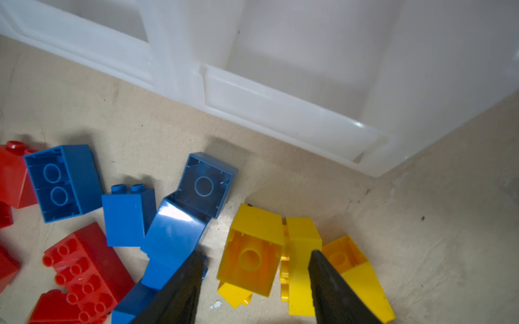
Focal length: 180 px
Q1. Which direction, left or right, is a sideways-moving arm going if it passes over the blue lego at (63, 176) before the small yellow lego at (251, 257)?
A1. right

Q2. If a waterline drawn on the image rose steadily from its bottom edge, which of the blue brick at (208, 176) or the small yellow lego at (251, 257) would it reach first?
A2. the small yellow lego

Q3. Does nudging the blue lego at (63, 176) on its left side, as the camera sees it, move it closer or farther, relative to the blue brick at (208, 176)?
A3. closer

